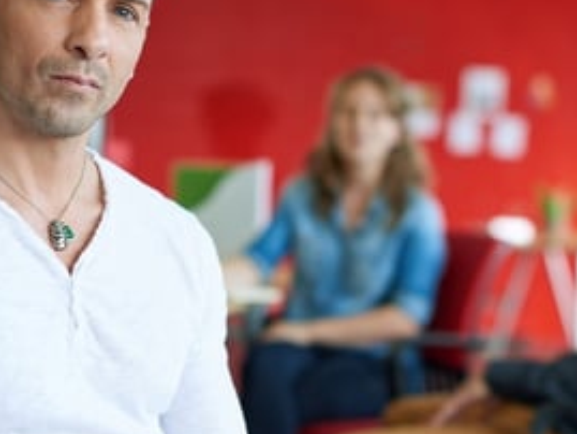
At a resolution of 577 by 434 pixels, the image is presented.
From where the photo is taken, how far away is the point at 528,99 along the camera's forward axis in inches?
402

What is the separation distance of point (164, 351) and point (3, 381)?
8.3 inches

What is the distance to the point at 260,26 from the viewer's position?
34.5ft

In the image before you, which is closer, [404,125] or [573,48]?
[404,125]

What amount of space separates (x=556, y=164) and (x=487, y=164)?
1.41 feet

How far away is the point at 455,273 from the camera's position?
14.0 feet

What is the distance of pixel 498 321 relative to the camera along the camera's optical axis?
10.1 meters

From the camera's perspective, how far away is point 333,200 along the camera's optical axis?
4.33 metres

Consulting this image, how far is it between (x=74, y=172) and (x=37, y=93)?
0.13 meters

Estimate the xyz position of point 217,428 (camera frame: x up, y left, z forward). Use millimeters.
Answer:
(-245, 82, 1867)

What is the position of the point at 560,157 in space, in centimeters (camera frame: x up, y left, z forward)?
(37, -172, 1018)

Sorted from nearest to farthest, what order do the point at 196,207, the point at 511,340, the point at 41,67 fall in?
1. the point at 41,67
2. the point at 196,207
3. the point at 511,340

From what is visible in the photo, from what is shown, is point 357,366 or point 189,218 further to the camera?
point 357,366

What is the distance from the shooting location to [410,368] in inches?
162

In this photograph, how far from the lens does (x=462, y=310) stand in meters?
4.22

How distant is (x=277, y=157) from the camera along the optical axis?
1047cm

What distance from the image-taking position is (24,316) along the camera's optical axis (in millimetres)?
1648

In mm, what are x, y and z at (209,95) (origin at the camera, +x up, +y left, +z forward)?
(797, 522, 10595)

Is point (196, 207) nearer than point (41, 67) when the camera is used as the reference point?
No

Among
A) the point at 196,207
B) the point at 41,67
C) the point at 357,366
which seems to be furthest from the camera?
the point at 196,207

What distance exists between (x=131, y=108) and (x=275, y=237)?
21.2 ft

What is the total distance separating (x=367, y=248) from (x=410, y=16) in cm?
630

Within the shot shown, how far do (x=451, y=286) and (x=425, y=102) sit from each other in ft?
19.6
